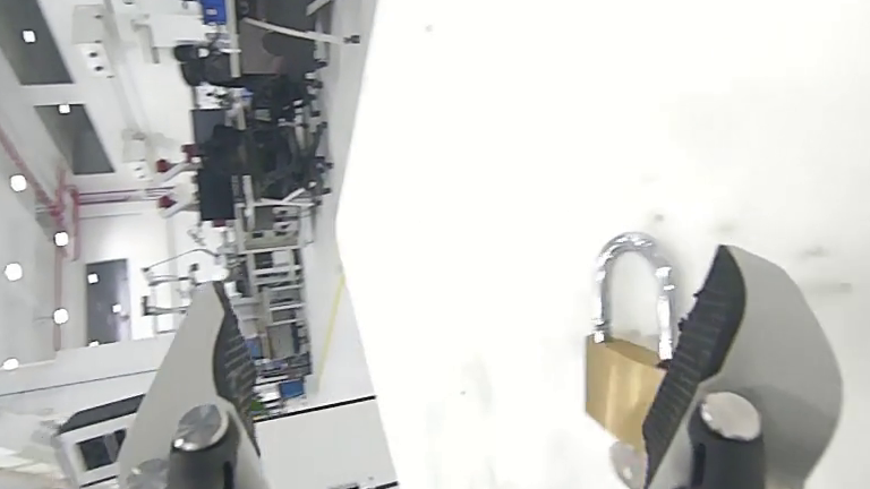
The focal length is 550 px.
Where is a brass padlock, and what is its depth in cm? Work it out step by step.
Pixel: (622, 374)
Opposite edges: (617, 438), (643, 234)
Apparent span = √((643 − 617)² + (438 − 234)²) = 206 px
Physical span ≈ 7.6 cm
Distance from the camera = focal length × physical span / apparent span = 550 × 7.6 / 206 = 20.3 cm
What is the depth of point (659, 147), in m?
0.172
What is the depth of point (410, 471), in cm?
54.5
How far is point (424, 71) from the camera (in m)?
0.345
